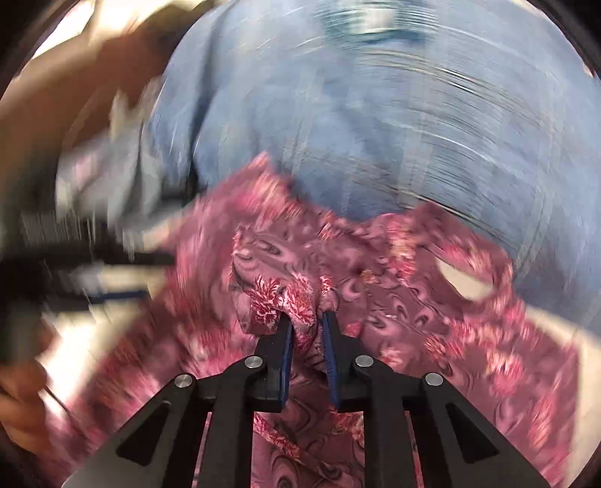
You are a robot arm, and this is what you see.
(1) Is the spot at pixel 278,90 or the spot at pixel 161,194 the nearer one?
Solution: the spot at pixel 278,90
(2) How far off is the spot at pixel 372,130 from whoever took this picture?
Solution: 207 mm
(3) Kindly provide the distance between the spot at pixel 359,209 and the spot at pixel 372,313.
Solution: 125 mm
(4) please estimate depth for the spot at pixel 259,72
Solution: 241 mm
